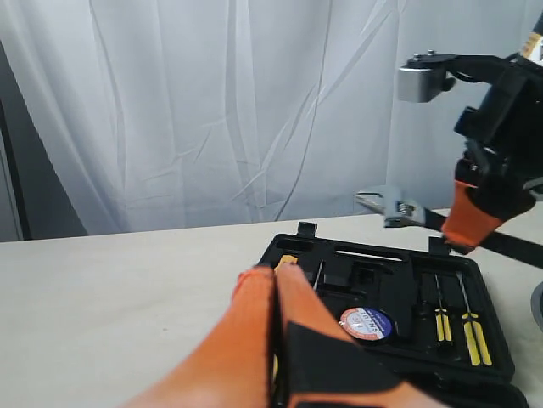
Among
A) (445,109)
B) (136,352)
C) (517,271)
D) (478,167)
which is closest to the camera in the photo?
(478,167)

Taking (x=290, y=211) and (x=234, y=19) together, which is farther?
(x=290, y=211)

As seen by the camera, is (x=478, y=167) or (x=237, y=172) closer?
(x=478, y=167)

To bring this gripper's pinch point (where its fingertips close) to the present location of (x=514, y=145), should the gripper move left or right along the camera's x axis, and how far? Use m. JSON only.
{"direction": "right", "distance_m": 0.156}

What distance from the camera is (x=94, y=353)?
1.442 ft

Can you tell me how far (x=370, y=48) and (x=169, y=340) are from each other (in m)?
0.50

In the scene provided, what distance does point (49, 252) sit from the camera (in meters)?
0.63

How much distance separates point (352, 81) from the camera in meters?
0.67

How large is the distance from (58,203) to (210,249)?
335 mm

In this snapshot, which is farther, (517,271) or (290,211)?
(290,211)

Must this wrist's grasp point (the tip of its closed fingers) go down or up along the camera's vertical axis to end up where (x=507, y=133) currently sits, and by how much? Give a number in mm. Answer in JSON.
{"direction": "up", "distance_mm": 65}

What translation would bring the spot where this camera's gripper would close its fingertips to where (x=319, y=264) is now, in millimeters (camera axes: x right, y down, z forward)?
(58, 64, 387)

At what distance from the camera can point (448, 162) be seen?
2.479 feet

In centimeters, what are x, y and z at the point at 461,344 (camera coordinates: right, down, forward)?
(17.8, 14.8, 39.2)

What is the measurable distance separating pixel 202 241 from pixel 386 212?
37.4 cm

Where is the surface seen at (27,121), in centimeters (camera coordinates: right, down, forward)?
(-39.9, -10.4, 69.5)

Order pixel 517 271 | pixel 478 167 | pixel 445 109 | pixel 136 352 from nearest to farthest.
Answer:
pixel 478 167, pixel 136 352, pixel 517 271, pixel 445 109

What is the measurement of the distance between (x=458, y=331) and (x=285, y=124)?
412 millimetres

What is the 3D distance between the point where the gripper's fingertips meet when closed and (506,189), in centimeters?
22.8

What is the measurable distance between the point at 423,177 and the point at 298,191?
9.05 inches

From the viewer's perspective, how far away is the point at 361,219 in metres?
0.71

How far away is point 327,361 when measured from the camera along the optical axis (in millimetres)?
70

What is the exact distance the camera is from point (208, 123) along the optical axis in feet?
2.27

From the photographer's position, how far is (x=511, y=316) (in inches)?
18.78

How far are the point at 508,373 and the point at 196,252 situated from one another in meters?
0.41

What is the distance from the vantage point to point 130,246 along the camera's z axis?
64.5 centimetres

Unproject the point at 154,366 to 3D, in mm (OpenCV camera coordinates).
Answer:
(-116, 183, 425)
